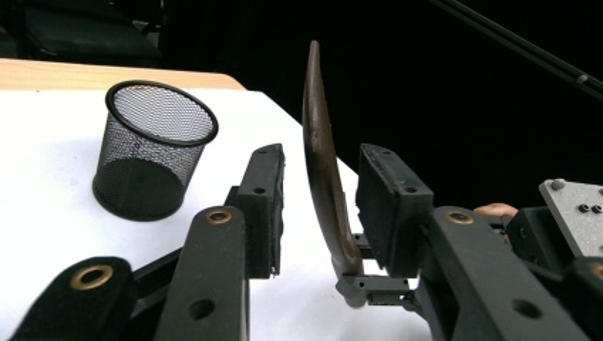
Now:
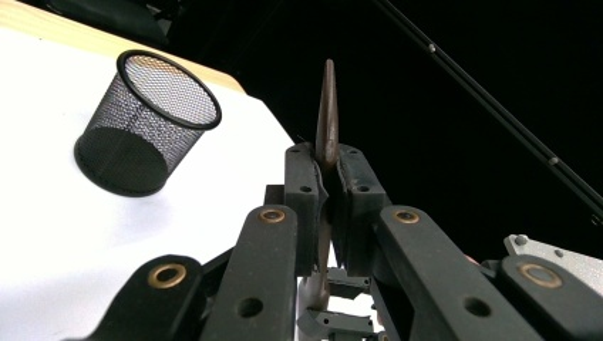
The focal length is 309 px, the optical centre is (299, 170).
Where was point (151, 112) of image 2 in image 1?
[148, 140]
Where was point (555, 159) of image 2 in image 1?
[584, 77]
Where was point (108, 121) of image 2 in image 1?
[115, 154]
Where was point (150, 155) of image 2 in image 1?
[161, 177]
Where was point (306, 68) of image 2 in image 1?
[301, 46]
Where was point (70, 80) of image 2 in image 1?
[74, 123]
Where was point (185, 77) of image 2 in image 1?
[175, 95]
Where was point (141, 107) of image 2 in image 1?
[138, 137]
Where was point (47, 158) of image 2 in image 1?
[71, 203]
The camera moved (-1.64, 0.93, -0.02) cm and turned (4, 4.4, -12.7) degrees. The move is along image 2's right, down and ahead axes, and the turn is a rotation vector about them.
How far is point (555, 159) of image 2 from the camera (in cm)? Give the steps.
Same point in image 1: (584, 77)
Lens distortion: small
Without the rotation = (584, 77) rotated by (-4, -4.4, 12.7) degrees = (550, 162)
Parallax in x = 550 - 555 = -5 px, too small to triangulate
Depth: about 86.5 cm
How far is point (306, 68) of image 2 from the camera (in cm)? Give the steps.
Same point in image 1: (301, 46)
Lens distortion: small
Without the rotation = (301, 46) rotated by (-4, -4.4, 12.7) degrees = (302, 71)
Parallax in x = 302 - 306 = -4 px, too small to triangulate
Depth: about 136.5 cm
